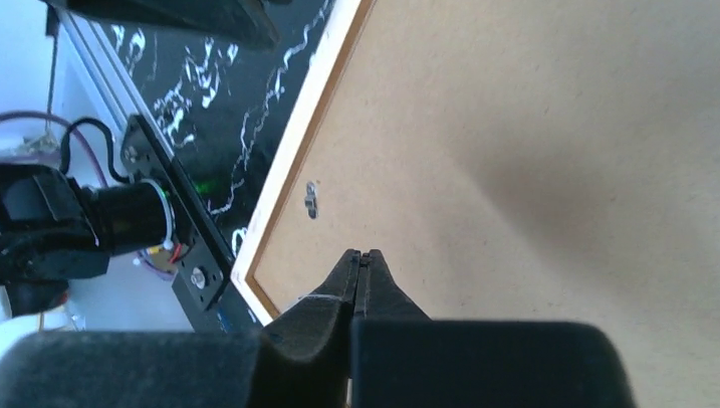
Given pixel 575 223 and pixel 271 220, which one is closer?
pixel 575 223

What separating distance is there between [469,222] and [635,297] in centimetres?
7.3

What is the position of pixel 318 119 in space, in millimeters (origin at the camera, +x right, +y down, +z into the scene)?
(-23, -48, 251)

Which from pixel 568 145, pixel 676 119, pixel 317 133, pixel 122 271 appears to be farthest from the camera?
pixel 122 271

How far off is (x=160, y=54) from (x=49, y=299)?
21.81 inches

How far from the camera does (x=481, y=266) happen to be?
7.86 inches

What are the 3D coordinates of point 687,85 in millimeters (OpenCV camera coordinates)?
(108, -39, 137)

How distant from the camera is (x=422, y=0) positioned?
0.194 m

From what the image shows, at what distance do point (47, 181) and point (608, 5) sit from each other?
37.8cm

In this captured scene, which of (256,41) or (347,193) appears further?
(347,193)

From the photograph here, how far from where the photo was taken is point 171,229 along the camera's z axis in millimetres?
402

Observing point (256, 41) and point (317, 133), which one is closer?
point (256, 41)

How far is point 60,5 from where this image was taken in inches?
6.41

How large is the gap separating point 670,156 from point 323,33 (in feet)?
0.551

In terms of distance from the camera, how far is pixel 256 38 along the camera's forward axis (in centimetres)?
18.8

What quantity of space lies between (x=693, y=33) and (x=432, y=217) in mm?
123

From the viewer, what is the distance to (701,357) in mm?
147

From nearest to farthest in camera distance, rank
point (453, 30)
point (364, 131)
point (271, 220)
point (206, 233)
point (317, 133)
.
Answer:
point (453, 30) < point (364, 131) < point (317, 133) < point (271, 220) < point (206, 233)

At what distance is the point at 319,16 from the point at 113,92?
318 mm

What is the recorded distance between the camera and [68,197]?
34.2 centimetres

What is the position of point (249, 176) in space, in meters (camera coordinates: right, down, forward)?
(-0.082, -0.021, 0.330)

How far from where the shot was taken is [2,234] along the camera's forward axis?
29.8 centimetres

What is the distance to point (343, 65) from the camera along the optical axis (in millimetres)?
231
